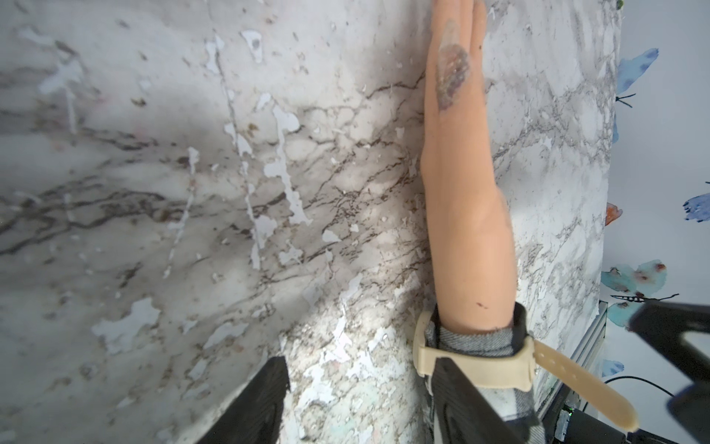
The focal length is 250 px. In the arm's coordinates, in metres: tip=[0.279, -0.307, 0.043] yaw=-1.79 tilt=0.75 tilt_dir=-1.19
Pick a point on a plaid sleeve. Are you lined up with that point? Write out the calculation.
Plaid sleeve: at (501, 343)
Where the gripper would land if it went straight down: (320, 336)
Gap right in the image ≈ 0.075 m
Gap up in the image ≈ -0.008 m
Image right, in the arm's axes = (cos(yaw), sin(yaw)) = (cos(-1.79), sin(-1.79)) = (-0.217, -0.976)
Image up, in the arm's axes = (-sin(yaw), cos(yaw)) = (0.976, -0.217)
Move = gap right · image right + gap up · image up = 0.075 · (-0.217, -0.976) + (-0.008) · (0.976, -0.217) = (-0.024, -0.071) m
Goal = tip + move = (0.279, -0.307) + (-0.024, -0.071) = (0.255, -0.378) m
Distance to move = √((-0.024)² + (-0.071)²) = 0.075 m
Lined up (within 0.02 m)? 0.075 ≥ 0.02, so no
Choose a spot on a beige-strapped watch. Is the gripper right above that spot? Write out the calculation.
Beige-strapped watch: at (489, 372)
Where the gripper would land if it went straight down: (320, 336)
Gap right in the image ≈ 0.068 m
Gap up in the image ≈ -0.020 m
Image right, in the arm's axes = (cos(yaw), sin(yaw)) = (cos(-1.79), sin(-1.79)) = (-0.217, -0.976)
Image up, in the arm's axes = (-sin(yaw), cos(yaw)) = (0.976, -0.217)
Move = gap right · image right + gap up · image up = 0.068 · (-0.217, -0.976) + (-0.020) · (0.976, -0.217) = (-0.034, -0.062) m
Goal = tip + move = (0.279, -0.307) + (-0.034, -0.062) = (0.245, -0.369) m
Distance to move = √((-0.034)² + (-0.062)²) = 0.071 m
Lined up (within 0.02 m)? 0.071 ≥ 0.02, so no
